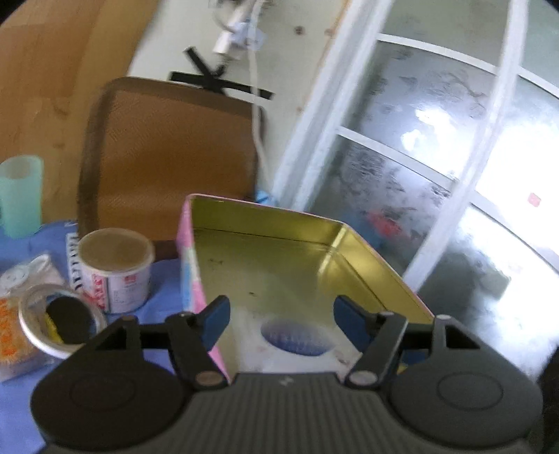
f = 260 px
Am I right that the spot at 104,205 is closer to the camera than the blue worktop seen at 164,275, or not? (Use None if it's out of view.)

no

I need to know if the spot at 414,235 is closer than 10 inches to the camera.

no

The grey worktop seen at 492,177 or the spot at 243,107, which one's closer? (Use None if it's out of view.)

None

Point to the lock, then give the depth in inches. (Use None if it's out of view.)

None

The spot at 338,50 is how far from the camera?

approx. 18.7 inches

